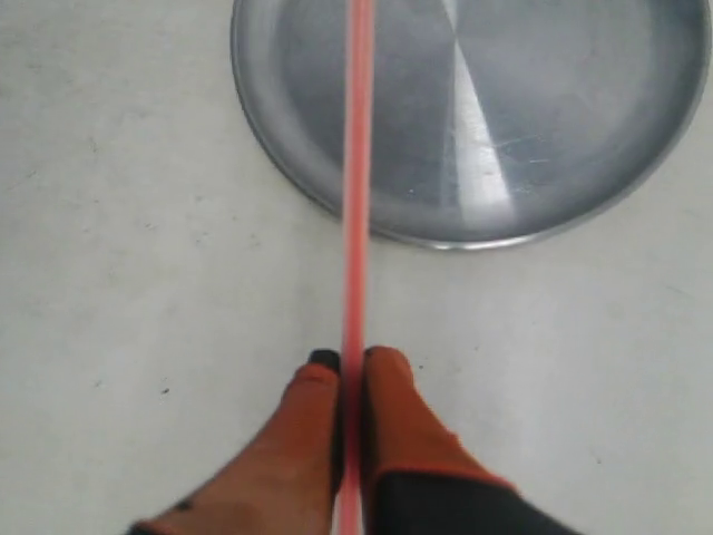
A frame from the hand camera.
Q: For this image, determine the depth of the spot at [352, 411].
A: roughly 11 centimetres
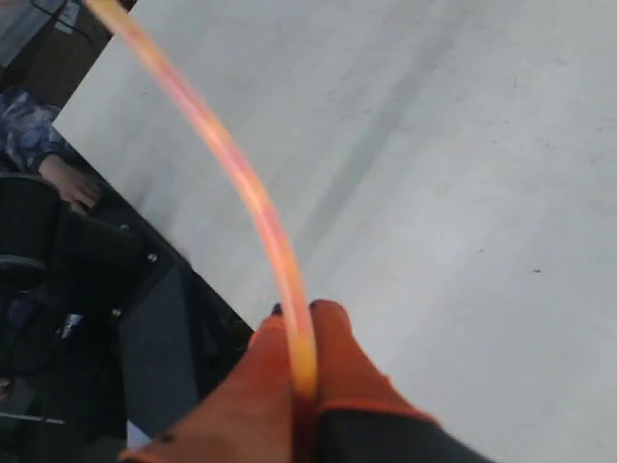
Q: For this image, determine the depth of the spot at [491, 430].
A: roughly 30 centimetres
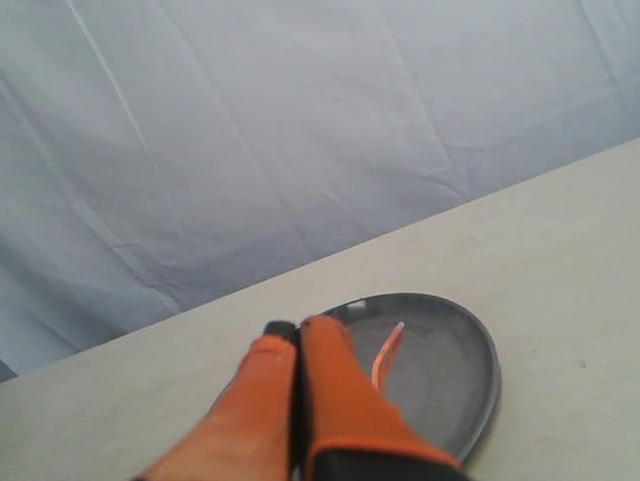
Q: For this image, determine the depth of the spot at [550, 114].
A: roughly 73 centimetres
